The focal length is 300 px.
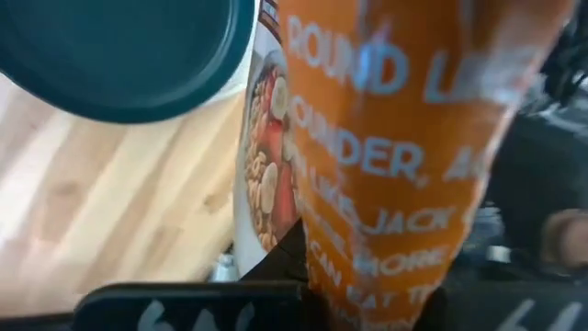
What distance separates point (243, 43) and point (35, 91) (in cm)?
16.7

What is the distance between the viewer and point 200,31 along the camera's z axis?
0.275 meters

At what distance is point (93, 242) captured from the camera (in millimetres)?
344

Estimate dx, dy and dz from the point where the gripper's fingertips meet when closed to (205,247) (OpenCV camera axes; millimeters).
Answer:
(-154, 106, 358)

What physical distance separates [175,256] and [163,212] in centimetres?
9.2

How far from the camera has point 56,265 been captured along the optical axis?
332 mm

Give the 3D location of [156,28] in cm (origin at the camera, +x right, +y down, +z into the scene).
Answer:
(-12.1, -12.1, 25.4)

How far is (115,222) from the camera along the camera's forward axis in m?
0.347

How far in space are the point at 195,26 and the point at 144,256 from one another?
306 millimetres

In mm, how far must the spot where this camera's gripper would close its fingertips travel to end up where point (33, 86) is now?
232

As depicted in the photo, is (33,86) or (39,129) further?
(39,129)

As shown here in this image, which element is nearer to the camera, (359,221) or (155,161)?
(359,221)

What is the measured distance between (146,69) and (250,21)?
103mm

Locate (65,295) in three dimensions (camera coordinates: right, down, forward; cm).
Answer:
(-28.4, 15.6, 36.2)

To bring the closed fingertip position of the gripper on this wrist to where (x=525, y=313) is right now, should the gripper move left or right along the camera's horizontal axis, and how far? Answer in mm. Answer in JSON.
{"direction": "right", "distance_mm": 18}

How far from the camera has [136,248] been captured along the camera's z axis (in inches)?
15.21

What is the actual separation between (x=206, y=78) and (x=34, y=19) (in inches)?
4.98

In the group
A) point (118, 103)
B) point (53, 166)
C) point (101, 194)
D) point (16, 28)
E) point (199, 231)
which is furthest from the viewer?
point (199, 231)

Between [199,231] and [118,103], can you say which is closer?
[118,103]

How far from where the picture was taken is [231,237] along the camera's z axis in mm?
491

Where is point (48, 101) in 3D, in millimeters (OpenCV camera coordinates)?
(-183, -49, 216)

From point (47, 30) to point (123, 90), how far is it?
0.061 m

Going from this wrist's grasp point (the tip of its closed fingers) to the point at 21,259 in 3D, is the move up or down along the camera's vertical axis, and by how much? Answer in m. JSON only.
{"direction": "down", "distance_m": 0.076}

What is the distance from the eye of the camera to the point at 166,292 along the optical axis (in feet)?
0.115

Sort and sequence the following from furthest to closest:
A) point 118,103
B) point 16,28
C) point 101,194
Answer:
point 101,194 > point 118,103 > point 16,28

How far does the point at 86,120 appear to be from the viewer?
0.271m

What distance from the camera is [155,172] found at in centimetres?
34.2
